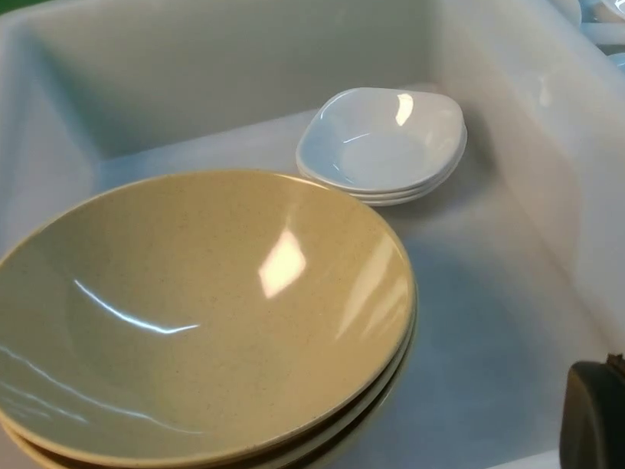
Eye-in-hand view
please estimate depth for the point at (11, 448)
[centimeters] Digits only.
35.3

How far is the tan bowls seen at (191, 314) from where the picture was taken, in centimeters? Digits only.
44.4

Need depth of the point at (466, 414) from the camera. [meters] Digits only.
0.406

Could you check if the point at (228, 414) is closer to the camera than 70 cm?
yes

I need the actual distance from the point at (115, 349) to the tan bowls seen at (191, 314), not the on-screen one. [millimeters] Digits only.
51

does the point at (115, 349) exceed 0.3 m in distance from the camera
yes

